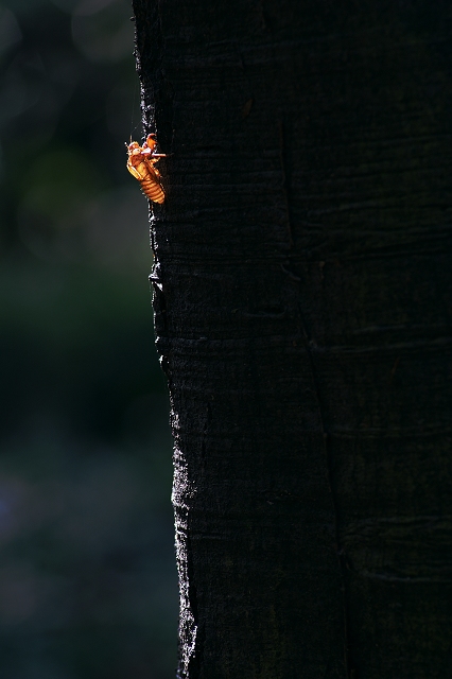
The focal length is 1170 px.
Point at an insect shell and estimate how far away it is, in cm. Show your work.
Location: (146, 168)
Opposite edges: (136, 141), (156, 202)
Size in the image = √((156 − 136)² + (202 − 141)²) = 64 px
Physical size ≈ 2.8 cm
Depth = focal length × physical size / size in the image = 1170 × 2.8 / 64 = 51.2 cm
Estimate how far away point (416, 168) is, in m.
0.43
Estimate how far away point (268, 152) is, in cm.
44.9
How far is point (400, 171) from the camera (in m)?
0.43
